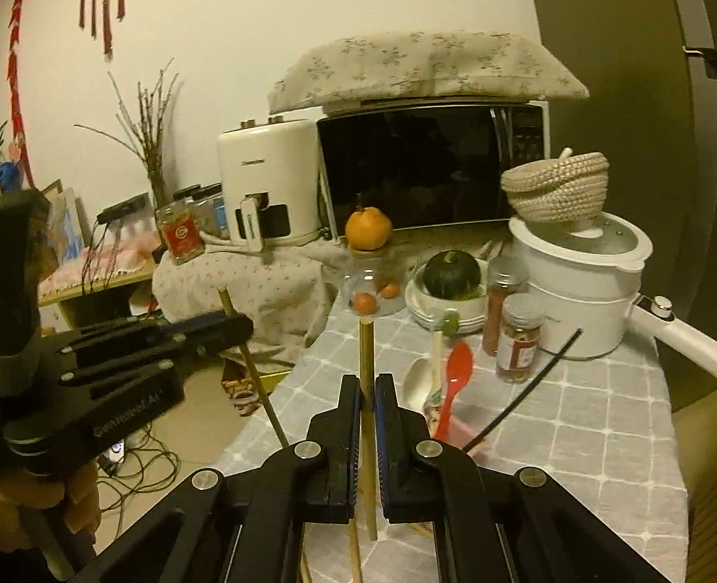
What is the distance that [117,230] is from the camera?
92.5cm

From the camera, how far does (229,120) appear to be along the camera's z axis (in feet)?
2.71

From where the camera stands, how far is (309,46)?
0.72 m

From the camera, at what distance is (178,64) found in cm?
72.3

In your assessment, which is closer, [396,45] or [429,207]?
[396,45]

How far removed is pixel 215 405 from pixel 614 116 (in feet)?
4.17

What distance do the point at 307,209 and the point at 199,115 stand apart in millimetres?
504

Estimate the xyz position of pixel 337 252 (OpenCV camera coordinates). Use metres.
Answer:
(-0.045, -0.083, 0.706)

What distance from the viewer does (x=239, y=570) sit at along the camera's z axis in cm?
4.0

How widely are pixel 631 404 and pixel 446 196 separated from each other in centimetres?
48.7

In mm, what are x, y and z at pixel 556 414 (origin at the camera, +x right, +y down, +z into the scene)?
(255, 158, 355)

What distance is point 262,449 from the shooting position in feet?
1.28

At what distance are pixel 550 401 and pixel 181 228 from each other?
0.84m

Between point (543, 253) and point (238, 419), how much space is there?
2.732 ft

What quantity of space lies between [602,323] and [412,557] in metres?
0.38

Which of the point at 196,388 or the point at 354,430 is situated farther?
the point at 196,388

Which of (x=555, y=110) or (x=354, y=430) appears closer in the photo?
(x=354, y=430)

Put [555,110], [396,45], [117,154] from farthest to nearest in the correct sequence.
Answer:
[117,154] → [555,110] → [396,45]

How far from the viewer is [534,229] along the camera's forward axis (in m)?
0.44

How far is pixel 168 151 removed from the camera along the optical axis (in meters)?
0.86

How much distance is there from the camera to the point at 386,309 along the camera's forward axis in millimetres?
611

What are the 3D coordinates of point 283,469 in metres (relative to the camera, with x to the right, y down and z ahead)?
(-0.018, 0.042, 0.069)

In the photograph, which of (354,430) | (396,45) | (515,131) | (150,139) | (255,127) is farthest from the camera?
(150,139)
